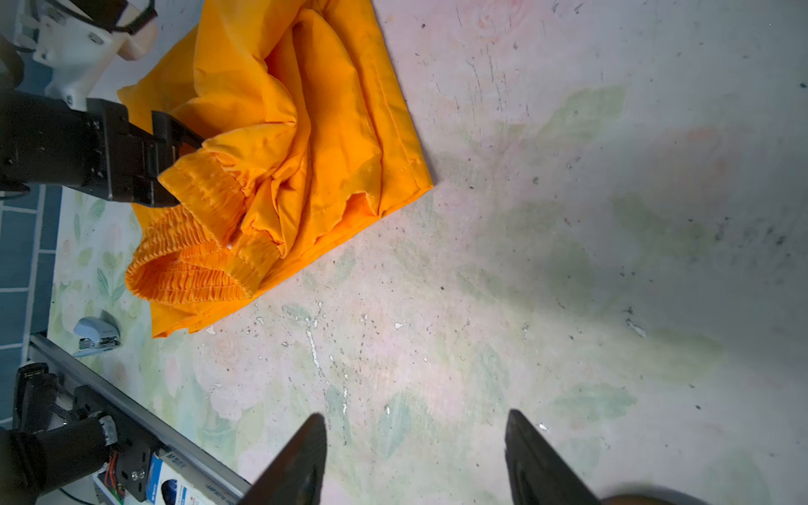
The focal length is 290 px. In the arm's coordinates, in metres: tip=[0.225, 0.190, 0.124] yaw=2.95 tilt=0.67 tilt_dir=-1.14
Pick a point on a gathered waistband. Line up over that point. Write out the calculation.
Gathered waistband: pixel (192, 262)
Going straight down, the gripper lands at: (475, 349)
Offset right in the image: about -0.236 m
Offset up in the image: about 0.060 m
Image right, in the arm's axes = (cos(yaw), sin(yaw)) = (cos(2.95), sin(2.95)) = (-0.982, 0.190)
Image up, in the arm's axes = (-sin(yaw), cos(yaw)) = (-0.190, -0.982)
Move = offset right * image right + offset up * image up = -0.236 * (-0.982, 0.190) + 0.060 * (-0.190, -0.982) = (0.220, -0.104) m
Target = tip + move = (0.225, 0.190) + (0.220, -0.104) = (0.445, 0.086) m
Length of the move = sqrt(0.220^2 + (-0.104)^2) = 0.243 m
Already lined up (within 0.02 m)? 0.243 >= 0.02, so no
